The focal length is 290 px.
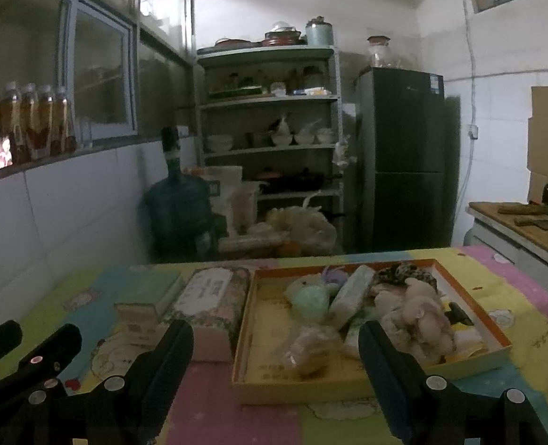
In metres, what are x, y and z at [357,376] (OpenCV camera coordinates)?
(0.085, 0.156, 0.258)

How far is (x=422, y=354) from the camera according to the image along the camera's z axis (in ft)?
0.820

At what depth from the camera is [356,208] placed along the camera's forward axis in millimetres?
2282

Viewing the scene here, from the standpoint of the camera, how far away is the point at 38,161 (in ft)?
1.577

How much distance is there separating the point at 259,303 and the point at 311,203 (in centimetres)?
178.0

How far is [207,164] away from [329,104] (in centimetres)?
104.2

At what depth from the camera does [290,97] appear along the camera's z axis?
1875mm

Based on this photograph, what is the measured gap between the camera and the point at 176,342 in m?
0.094

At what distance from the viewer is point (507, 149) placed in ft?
4.301

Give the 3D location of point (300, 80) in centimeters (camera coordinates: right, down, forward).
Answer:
(20.2, -113.3, 211.0)

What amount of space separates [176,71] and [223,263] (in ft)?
6.049

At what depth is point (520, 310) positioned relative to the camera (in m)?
0.304

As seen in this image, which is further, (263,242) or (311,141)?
(311,141)

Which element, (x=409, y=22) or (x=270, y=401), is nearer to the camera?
(x=270, y=401)

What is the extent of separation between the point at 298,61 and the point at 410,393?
2419mm

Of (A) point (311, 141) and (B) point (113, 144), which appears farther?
(A) point (311, 141)

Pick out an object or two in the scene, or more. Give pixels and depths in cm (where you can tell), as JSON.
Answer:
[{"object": "pale green ball", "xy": [311, 302], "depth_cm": 32.1}, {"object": "shallow yellow-orange box", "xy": [247, 377]}, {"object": "beige plush toy", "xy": [418, 318], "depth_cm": 24.5}]

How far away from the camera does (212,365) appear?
0.293m
